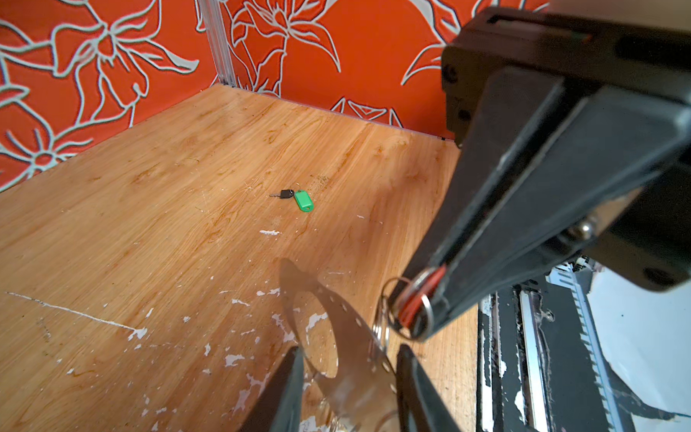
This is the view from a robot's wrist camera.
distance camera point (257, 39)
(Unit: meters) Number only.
0.700

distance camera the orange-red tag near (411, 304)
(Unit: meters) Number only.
0.075

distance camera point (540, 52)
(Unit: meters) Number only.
0.078

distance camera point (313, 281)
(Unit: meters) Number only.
0.325

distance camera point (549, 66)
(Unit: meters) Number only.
0.074

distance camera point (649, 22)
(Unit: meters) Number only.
0.068

